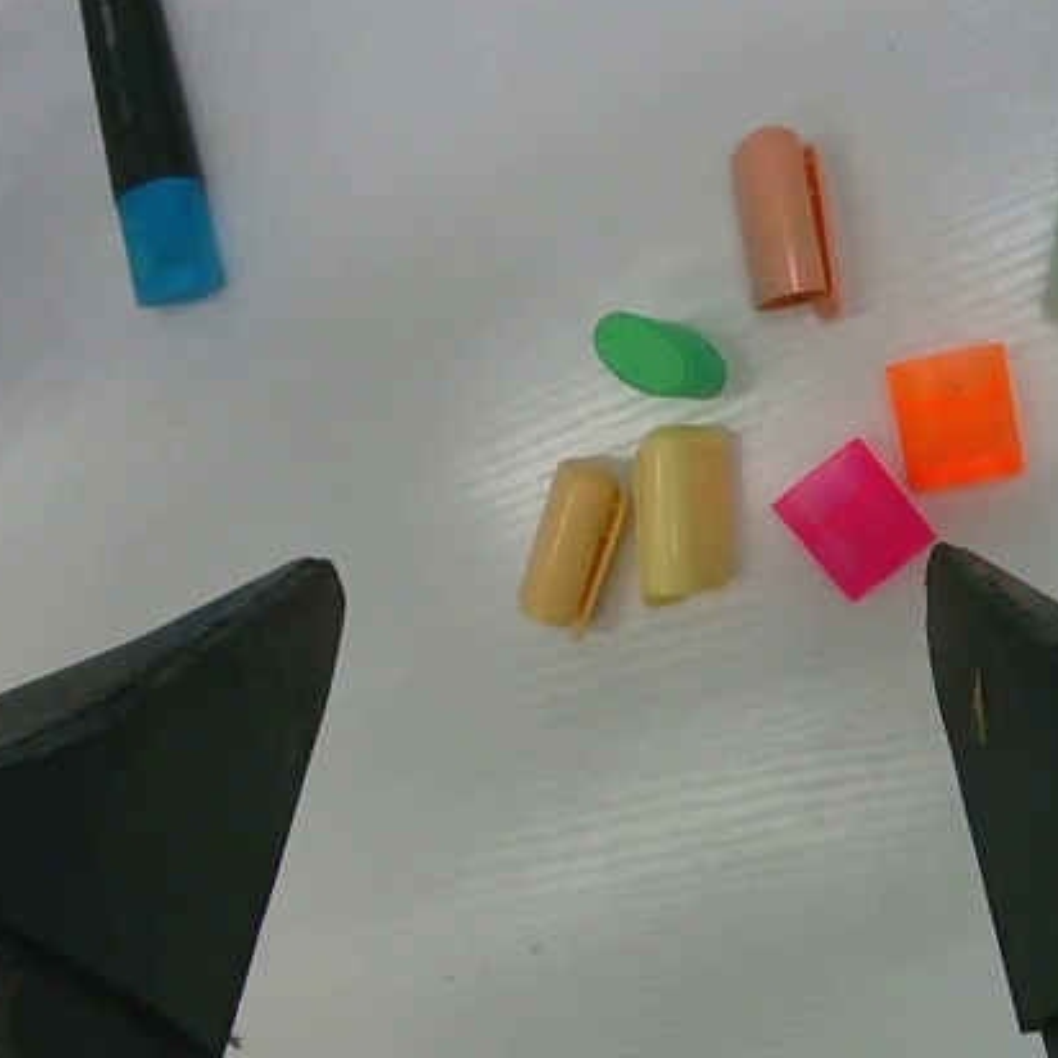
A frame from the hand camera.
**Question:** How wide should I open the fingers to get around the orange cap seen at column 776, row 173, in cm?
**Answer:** about 2.0 cm

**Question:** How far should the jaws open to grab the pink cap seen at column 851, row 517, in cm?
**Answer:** about 2.6 cm

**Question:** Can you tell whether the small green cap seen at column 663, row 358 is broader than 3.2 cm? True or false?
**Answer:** false

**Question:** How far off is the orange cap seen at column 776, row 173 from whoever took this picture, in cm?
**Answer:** about 23.1 cm

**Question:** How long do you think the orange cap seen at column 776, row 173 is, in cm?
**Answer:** about 4.1 cm

